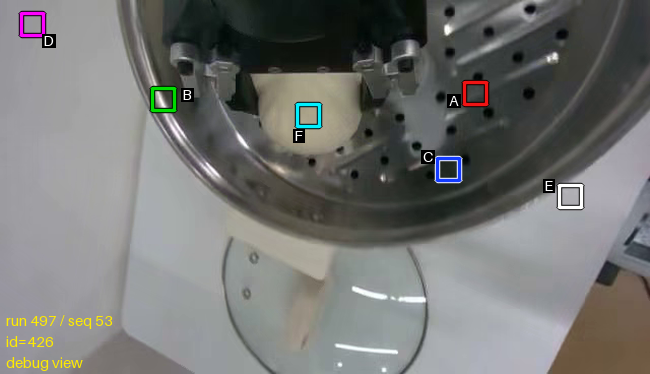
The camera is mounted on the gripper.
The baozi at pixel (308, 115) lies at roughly 232 millimeters from the camera.
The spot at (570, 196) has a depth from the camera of 342 millimeters.
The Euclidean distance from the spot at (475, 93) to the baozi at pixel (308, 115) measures 109 millimeters.
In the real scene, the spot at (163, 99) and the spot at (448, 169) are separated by 197 millimeters, point to point.
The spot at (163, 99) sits 223 millimeters from the camera.
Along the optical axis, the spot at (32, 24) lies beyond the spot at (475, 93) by 135 millimeters.
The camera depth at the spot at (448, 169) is 225 millimeters.
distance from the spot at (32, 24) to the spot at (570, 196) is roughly 584 millimeters
